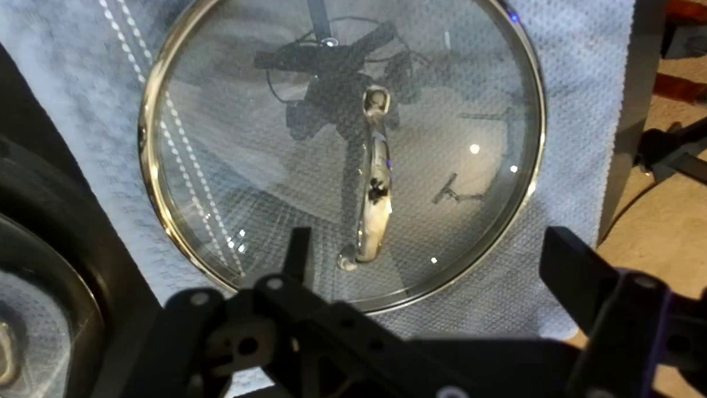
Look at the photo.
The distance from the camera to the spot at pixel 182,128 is 0.25m.
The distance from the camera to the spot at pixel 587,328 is 0.13m.
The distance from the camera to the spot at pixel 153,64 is 0.22m.
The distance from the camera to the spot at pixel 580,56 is 0.26m.
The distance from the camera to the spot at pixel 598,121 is 0.28m.
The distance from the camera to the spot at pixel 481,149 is 0.28m.
